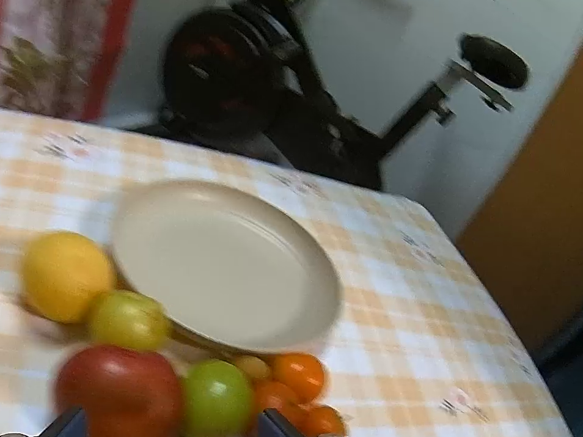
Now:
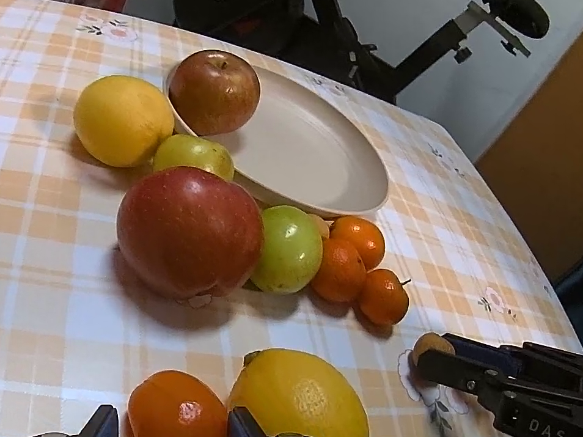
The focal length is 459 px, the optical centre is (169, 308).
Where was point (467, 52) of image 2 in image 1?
[449, 113]
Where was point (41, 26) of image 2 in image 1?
[5, 151]
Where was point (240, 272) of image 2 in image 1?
out of view
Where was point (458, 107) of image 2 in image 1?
[446, 168]
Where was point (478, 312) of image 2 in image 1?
[439, 419]
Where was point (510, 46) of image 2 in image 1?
[492, 102]
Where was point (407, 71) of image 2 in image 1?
[391, 139]
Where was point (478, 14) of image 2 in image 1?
[457, 73]
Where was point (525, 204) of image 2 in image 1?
[512, 268]
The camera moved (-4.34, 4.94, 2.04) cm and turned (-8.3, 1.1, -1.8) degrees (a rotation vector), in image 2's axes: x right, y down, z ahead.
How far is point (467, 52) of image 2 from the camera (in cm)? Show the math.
Same point in image 1: (449, 113)
Lens distortion: too large to triangulate
Estimated depth ~ 86.1 cm
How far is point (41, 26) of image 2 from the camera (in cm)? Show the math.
Same point in image 1: (5, 151)
Lens distortion: too large to triangulate
Estimated depth ~ 36.4 cm
